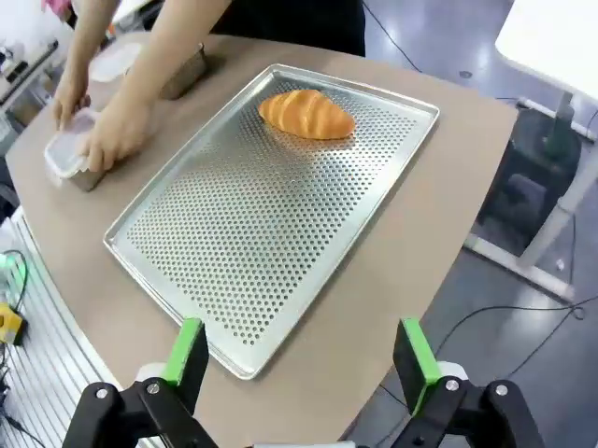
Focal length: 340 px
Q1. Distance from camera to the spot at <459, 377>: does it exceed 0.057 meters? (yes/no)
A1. Yes.

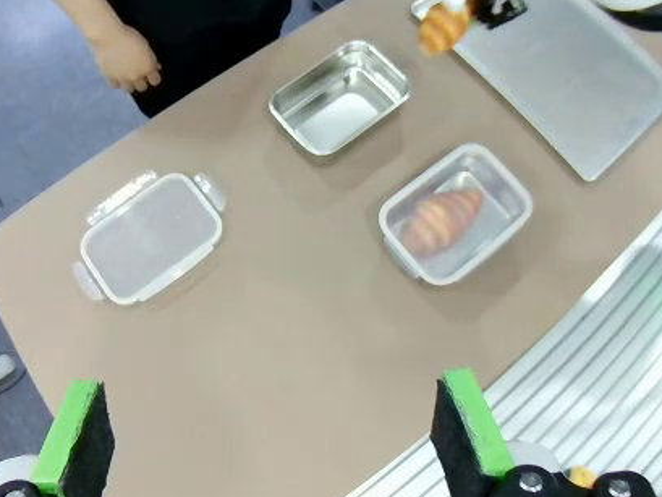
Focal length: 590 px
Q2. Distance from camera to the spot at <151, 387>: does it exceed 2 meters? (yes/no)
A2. No.

